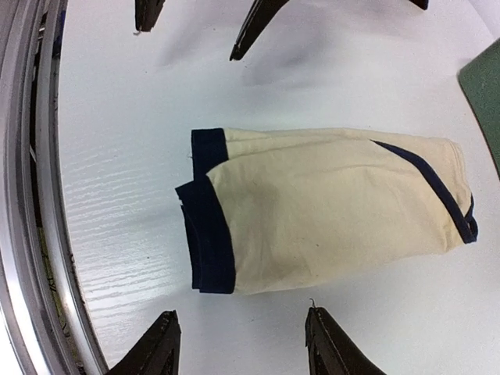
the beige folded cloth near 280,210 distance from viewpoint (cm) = 13
